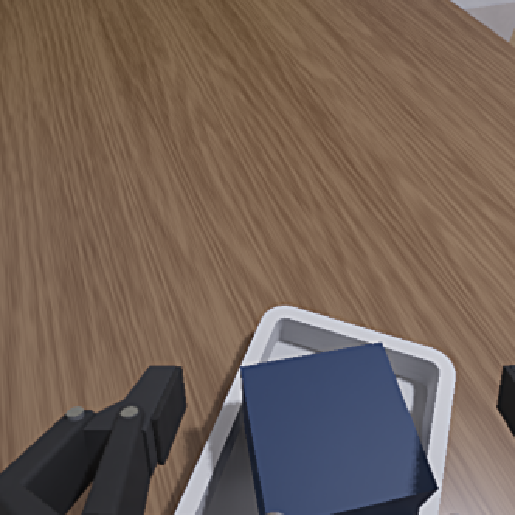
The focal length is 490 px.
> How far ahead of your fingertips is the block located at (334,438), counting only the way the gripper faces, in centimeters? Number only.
1.1
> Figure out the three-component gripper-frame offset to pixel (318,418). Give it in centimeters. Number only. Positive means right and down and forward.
-0.6, 2.6, 1.7
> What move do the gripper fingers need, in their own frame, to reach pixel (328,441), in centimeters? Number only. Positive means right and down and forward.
-0.3, 3.1, 1.0
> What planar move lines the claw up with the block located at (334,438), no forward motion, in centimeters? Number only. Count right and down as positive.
-0.1, 3.0
